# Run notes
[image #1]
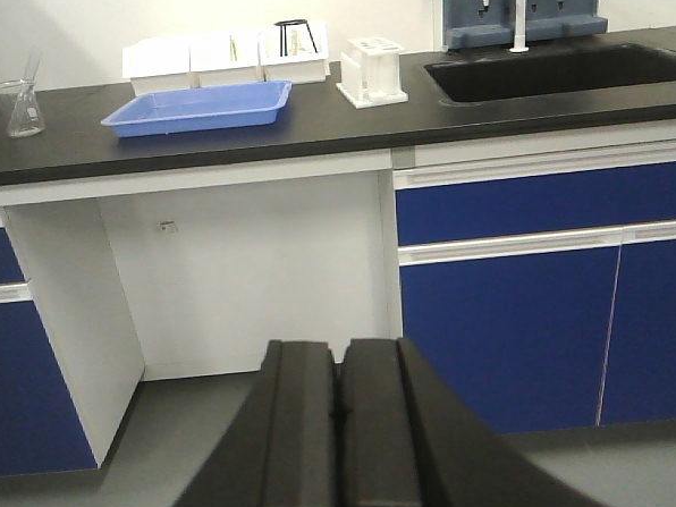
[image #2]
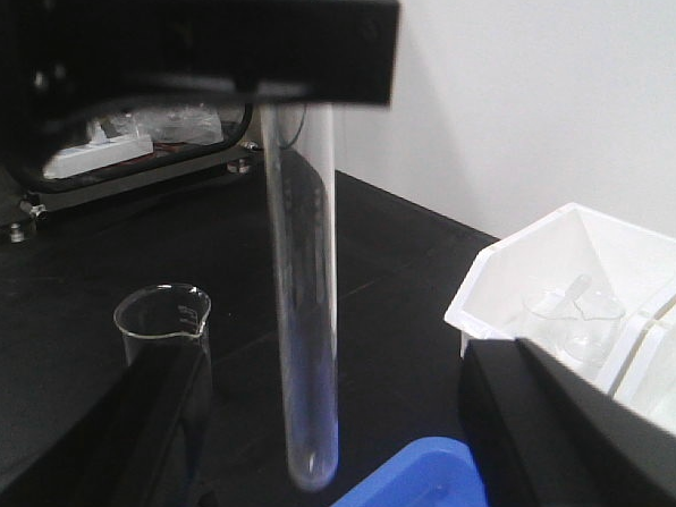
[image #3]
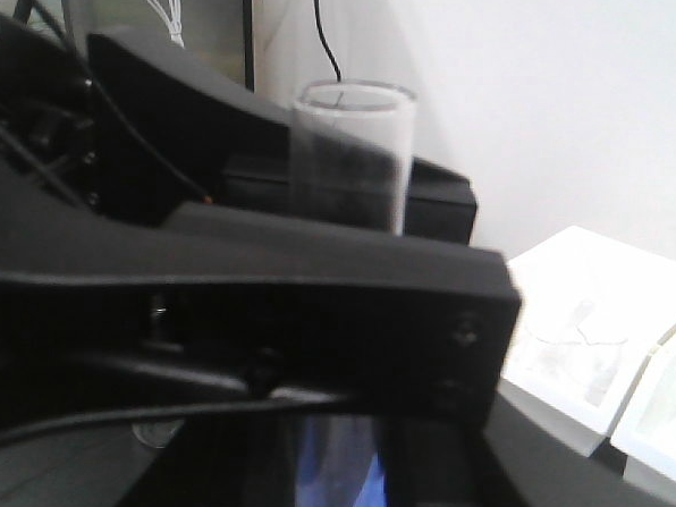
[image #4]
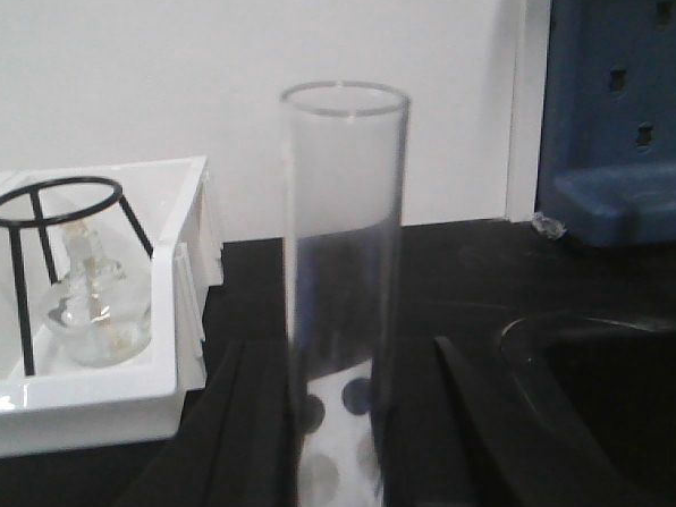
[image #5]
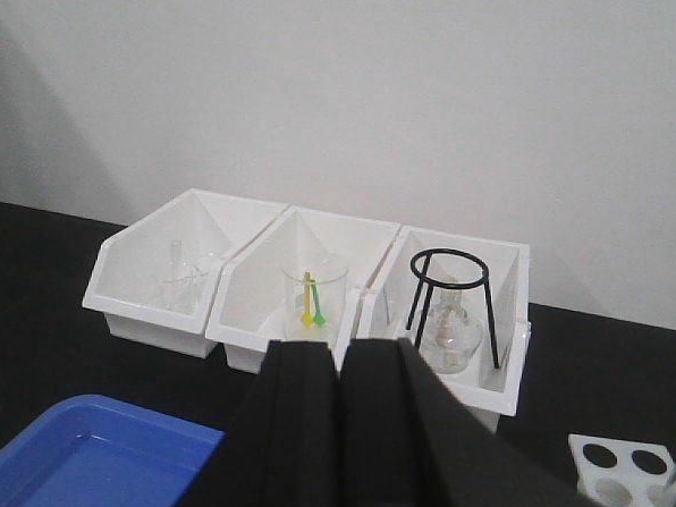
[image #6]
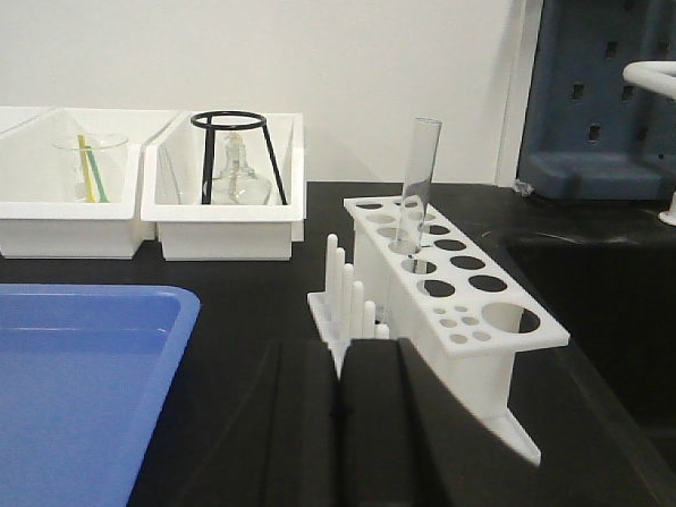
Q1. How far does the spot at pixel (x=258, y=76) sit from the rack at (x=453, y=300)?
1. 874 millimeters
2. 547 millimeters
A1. 2

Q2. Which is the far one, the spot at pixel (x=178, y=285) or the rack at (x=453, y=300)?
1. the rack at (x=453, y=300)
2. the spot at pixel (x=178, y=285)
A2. 2

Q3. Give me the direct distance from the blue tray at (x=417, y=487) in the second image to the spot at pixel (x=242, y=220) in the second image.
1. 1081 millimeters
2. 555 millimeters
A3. 2

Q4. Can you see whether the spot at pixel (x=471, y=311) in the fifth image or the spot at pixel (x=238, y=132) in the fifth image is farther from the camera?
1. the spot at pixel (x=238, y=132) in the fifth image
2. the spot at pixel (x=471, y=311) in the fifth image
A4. 1

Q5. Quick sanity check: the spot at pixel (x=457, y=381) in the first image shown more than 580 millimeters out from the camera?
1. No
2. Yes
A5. 2

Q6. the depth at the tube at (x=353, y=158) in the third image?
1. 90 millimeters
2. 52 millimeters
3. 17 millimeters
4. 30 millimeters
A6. 1

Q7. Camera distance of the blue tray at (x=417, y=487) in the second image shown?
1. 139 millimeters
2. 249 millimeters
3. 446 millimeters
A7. 3

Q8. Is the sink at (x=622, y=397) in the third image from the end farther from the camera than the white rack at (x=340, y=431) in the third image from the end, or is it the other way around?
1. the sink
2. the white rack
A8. 1

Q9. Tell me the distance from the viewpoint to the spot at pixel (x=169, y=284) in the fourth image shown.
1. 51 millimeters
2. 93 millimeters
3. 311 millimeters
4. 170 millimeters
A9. 3

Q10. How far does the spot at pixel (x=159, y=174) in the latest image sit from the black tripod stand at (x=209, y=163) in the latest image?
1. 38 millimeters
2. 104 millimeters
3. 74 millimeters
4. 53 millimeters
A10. 4

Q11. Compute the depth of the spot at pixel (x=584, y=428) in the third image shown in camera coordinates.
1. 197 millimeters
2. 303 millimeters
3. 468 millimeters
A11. 3

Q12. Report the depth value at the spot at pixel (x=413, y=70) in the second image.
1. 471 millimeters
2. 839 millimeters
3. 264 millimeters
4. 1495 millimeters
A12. 2

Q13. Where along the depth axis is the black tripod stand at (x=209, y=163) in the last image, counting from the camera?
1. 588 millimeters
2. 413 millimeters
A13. 1

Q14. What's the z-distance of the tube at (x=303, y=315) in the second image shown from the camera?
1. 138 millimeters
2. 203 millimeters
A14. 1

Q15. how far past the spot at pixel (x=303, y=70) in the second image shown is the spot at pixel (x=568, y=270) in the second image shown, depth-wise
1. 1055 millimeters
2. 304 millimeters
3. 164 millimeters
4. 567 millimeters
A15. 4

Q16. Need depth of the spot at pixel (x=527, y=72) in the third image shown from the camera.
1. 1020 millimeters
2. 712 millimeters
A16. 2

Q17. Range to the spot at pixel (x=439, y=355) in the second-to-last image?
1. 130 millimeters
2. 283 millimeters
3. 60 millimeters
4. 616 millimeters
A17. 4

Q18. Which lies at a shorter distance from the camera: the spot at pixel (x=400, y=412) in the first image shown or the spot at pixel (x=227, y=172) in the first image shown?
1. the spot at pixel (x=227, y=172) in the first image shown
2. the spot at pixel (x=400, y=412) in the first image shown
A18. 2

